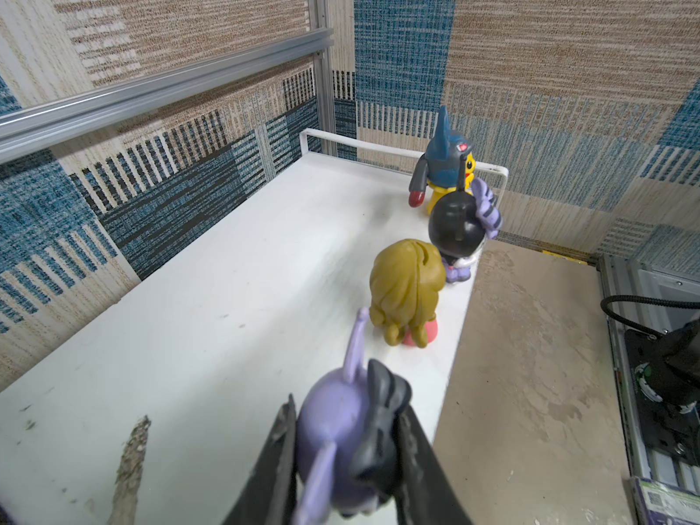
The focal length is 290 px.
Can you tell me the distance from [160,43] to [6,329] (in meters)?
0.39

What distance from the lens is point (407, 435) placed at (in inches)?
3.05

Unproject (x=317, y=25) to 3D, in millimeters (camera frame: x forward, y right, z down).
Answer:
(647, -73, -499)

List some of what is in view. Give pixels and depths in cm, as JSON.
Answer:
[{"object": "lilac eared figurine", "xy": [333, 422], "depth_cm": 8.0}]

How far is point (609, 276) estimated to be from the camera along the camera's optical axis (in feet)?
2.08

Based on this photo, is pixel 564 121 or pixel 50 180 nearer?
pixel 50 180

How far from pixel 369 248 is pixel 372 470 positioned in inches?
6.04

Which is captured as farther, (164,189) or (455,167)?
(164,189)

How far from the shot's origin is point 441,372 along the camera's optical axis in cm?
14.9

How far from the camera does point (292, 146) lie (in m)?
0.73

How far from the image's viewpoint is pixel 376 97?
708 mm

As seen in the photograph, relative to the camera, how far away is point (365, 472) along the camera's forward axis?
71mm

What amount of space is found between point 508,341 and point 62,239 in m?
0.69

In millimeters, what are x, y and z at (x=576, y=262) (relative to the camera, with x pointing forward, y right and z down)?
(668, 522, -2)

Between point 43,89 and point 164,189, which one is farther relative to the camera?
point 164,189

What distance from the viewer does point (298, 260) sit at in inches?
8.16

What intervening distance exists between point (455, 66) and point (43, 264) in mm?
743

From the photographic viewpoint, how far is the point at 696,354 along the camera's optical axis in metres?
0.37
